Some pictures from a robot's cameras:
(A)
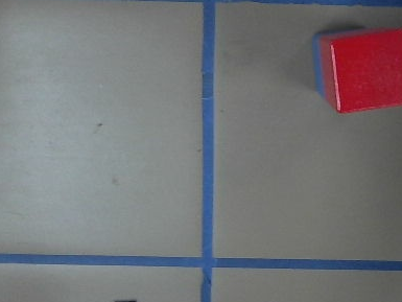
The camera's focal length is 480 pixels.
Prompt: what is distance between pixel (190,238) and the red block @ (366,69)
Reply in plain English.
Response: Best guess: 23 cm.

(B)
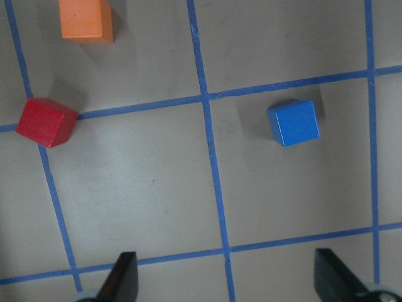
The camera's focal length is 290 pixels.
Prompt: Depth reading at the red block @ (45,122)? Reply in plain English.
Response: It's 37 cm away.

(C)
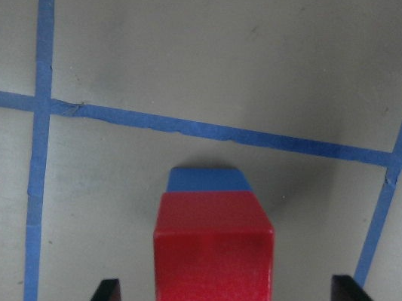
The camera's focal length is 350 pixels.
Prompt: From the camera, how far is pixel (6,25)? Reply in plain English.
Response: About 21 cm from the camera.

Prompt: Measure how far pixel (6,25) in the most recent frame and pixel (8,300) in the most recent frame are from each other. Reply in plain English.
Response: About 19 cm.

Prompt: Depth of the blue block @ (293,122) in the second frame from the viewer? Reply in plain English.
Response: 38 cm or so.

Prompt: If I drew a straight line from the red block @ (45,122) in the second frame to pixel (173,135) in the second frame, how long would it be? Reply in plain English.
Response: About 17 cm apart.

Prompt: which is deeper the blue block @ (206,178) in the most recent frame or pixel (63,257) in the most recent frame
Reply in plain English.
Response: The farther one is pixel (63,257) in the most recent frame.

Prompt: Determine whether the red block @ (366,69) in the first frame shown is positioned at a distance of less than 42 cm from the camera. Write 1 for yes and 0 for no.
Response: 1

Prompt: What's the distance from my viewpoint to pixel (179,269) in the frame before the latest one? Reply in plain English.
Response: 47 cm.

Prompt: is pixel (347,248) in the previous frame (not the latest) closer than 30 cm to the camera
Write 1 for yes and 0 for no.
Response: 0

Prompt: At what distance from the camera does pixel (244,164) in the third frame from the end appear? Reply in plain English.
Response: About 43 cm from the camera.

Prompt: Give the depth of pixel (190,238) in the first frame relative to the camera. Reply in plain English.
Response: Roughly 46 cm from the viewpoint.

